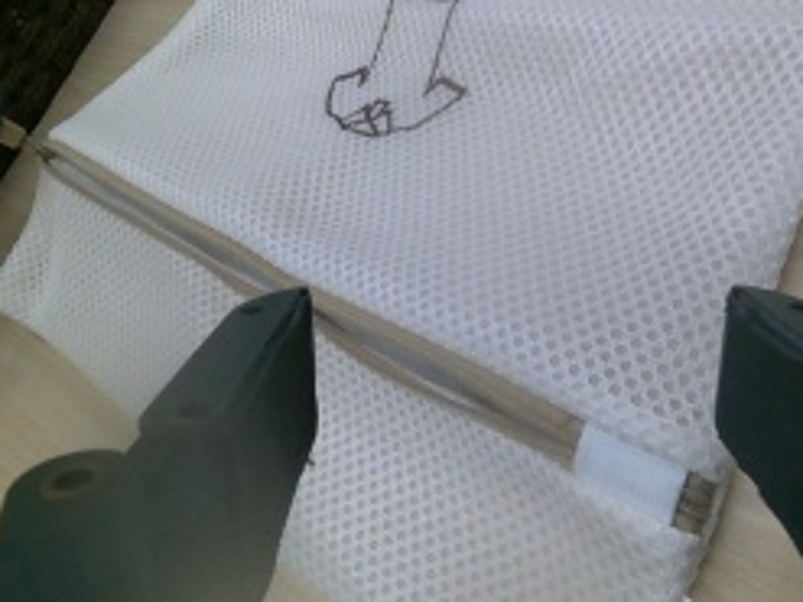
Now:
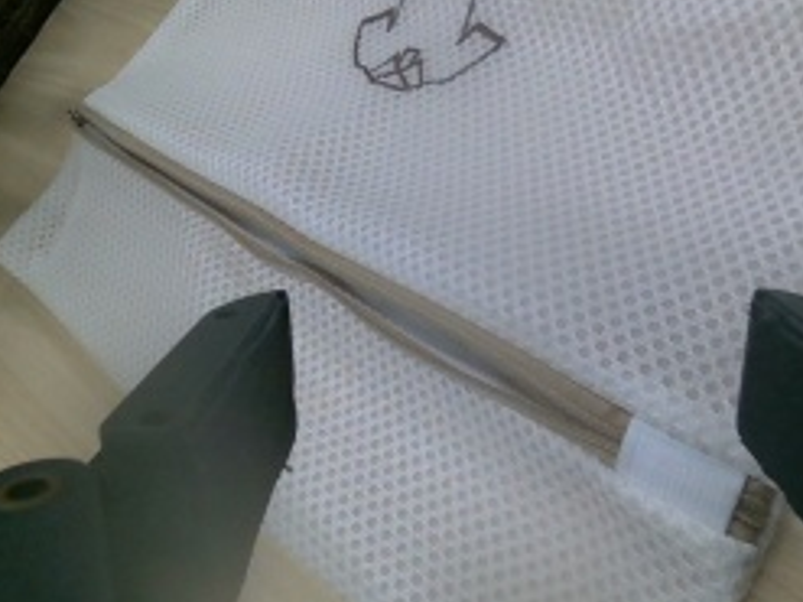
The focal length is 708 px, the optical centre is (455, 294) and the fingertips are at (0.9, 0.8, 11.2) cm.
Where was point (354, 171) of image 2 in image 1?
[327, 210]
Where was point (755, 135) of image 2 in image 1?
[688, 163]
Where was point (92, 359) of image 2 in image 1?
[100, 391]
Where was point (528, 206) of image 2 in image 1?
[487, 237]
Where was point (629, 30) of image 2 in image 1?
[575, 76]
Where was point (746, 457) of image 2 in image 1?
[688, 455]
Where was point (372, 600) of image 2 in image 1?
out of view
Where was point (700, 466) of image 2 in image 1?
[646, 466]
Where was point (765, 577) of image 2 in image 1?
[710, 564]
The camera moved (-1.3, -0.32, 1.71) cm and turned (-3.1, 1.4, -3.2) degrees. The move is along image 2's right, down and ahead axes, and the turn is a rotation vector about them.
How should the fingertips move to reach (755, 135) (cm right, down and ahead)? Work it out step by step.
In image 1: (688, 163)
Lens distortion: small
Without the rotation = (688, 163) rotated by (3.1, -1.4, 3.2) degrees = (679, 137)
Parallax in x = 679 - 755 = -76 px
Pixels from centre = 679 - 455 = 224 px
Depth = (focal length × move right - pixels from centre × move ahead) / parallax = (708 × (-1.3) - 224 × 1.71) / (-76) = (-920.4 - 383.04) / (-76) = -1303.44 / (-76) = 17.2 cm
Right of the camera = (x - centre x) × depth / focal length = (755 - 455) × 17.2 / 708 = 7.3 cm
Down from the camera = (y - centre y) × depth / focal length = (135 - 294) × 17.2 / 708 = -3.9 cm
Offset = (right, down, depth) - fingertips = (7.3, -3.9, 17.2) - (0.9, 0.8, 11.2) = (6.4, -4.7, 6.0) cm
Between the fingers? no
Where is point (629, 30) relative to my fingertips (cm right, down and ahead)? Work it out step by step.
In image 1: (575, 76)
Lens distortion: small
Without the rotation = (575, 76) rotated by (3.1, -1.4, 3.2) degrees = (572, 41)
Parallax in x = 572 - 629 = -57 px
Pixels from centre = 572 - 455 = 117 px
Depth = (focal length × move right - pixels from centre × move ahead) / parallax = (708 × (-1.3) - 117 × 1.71) / (-57) = (-920.4 - 200.07) / (-57) = -1120.47 / (-57) = 19.7 cm
Right of the camera = (x - centre x) × depth / focal length = (629 - 455) × 19.7 / 708 = 4.8 cm
Down from the camera = (y - centre y) × depth / focal length = (30 - 294) × 19.7 / 708 = -7.3 cm
Offset = (right, down, depth) - fingertips = (4.8, -7.3, 19.7) - (0.9, 0.8, 11.2) = (3.9, -8.1, 8.5) cm
Between the fingers? no
